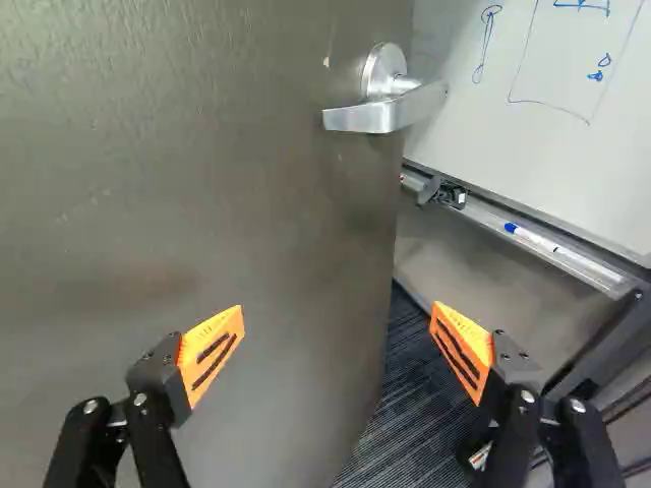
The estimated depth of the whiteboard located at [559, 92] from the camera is 0.45 meters.
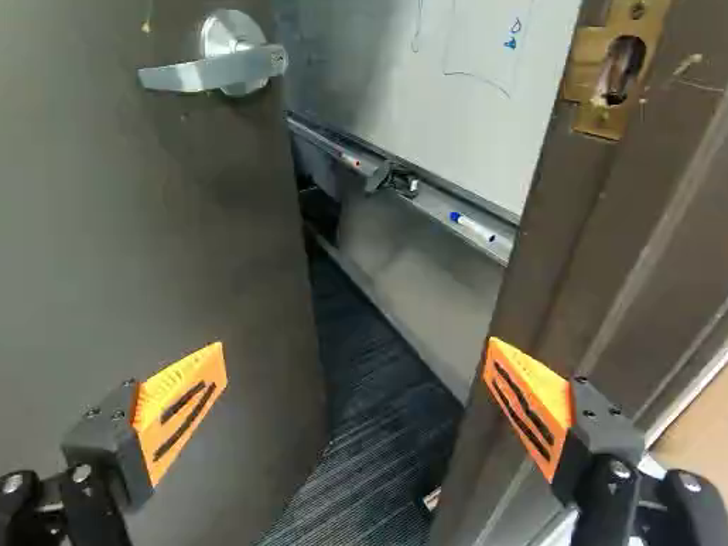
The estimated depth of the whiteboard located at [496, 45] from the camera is 0.56 meters.
